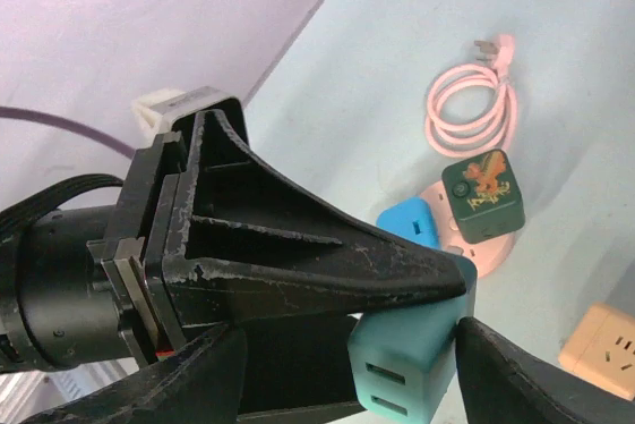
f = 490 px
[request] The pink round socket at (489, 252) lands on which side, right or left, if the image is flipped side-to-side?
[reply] left
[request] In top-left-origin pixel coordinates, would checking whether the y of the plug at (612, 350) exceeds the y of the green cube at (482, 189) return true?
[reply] yes
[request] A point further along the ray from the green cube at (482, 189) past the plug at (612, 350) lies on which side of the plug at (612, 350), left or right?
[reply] right
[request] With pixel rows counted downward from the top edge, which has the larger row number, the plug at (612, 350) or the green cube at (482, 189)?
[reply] the plug
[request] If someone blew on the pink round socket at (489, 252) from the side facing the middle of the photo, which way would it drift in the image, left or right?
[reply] right
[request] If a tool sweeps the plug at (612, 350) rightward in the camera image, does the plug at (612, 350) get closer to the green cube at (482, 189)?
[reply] no
